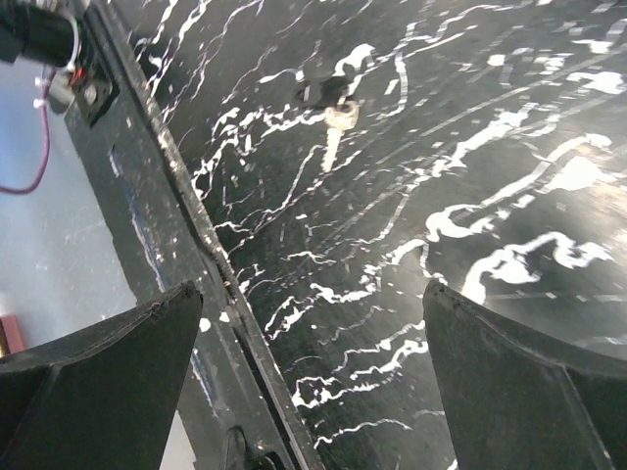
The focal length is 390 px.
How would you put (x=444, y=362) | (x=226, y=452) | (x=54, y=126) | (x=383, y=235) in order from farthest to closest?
1. (x=54, y=126)
2. (x=226, y=452)
3. (x=383, y=235)
4. (x=444, y=362)

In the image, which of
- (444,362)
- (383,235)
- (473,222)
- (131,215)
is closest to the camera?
(444,362)

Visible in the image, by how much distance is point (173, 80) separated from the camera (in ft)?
1.237

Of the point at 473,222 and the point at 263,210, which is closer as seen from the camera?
the point at 473,222

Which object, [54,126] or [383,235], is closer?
[383,235]

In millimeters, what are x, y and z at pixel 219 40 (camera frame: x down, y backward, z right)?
(-177, -341, -84)

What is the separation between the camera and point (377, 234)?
26.9cm

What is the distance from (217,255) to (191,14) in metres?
0.229

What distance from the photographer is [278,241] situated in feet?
1.039

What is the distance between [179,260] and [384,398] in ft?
0.785

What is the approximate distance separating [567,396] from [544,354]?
0.051ft

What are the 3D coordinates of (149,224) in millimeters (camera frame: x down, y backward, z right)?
(-15, -415, -179)

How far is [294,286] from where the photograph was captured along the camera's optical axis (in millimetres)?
311

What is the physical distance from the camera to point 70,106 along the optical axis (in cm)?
48.7

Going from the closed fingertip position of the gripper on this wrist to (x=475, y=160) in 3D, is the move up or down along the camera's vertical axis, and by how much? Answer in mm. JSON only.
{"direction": "up", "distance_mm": 68}

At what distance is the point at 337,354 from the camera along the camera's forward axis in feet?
0.959

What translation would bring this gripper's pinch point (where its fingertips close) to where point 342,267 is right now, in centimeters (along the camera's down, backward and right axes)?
(0.2, -13.7, 2.3)

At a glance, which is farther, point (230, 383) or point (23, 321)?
point (23, 321)

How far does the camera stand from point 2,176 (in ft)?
2.026

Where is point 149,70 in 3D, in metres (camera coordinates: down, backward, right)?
(-0.176, -0.397, -0.172)

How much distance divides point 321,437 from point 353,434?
1.18 inches

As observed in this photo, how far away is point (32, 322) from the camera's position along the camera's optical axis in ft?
1.909

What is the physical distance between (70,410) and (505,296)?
22.4 centimetres

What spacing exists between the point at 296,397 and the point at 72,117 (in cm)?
44.5

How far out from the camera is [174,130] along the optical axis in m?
0.380

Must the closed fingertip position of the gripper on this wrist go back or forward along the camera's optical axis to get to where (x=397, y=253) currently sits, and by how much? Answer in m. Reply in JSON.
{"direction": "forward", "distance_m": 0.113}

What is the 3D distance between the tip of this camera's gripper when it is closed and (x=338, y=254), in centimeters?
14.0
